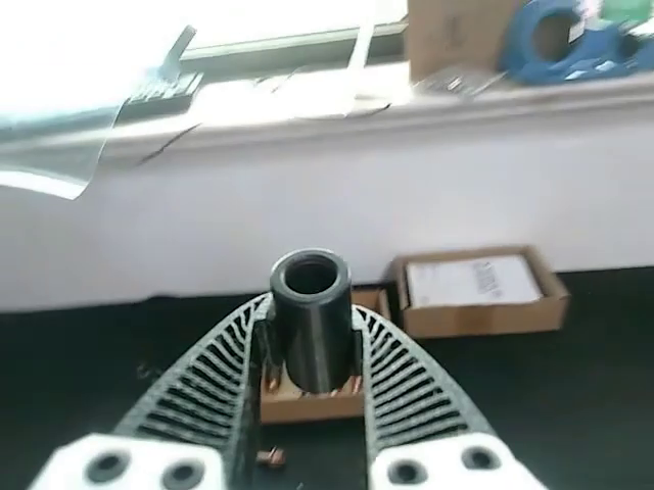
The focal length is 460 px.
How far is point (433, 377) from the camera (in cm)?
10.0
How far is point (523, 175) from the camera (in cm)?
56.8
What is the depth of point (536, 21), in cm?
44.5
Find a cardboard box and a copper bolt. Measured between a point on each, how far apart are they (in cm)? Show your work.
Cardboard box: pixel (427, 322), depth ≈ 54.7 cm
Copper bolt: pixel (273, 458), depth ≈ 45.2 cm
Difference in the image plane ≈ 20.6 cm
Depth difference = 54.7 - 45.2 = 9.5 cm
Distance = √(difference in the image plane² + depth difference²) = √(20.6² + 9.5²) = 22.7 cm
